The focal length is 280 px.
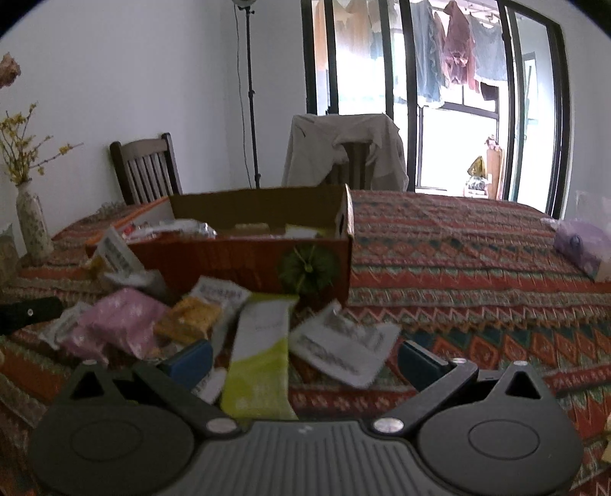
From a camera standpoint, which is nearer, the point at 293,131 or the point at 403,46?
the point at 293,131

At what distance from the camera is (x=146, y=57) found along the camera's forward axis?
0.812m

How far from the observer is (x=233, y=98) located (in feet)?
5.427

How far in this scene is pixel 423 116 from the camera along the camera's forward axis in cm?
283.2

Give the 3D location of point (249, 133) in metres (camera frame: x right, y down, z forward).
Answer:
(-0.379, -0.949, 1.699)

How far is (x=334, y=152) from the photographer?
1140 mm

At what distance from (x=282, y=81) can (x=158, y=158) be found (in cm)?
111.2

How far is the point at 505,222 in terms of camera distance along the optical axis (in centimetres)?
49.0

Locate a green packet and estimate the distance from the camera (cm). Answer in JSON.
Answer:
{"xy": [259, 362], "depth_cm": 18.6}

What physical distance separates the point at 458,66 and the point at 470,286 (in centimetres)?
327.7

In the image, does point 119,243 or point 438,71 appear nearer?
point 119,243

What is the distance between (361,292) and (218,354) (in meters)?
0.159

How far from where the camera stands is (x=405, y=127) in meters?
1.800

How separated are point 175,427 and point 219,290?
20.0 cm

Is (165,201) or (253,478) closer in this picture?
(253,478)

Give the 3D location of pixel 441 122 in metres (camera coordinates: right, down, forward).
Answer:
(1.683, -1.908, 2.872)

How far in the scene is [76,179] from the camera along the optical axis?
643 millimetres

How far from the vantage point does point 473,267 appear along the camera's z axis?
1.082 feet
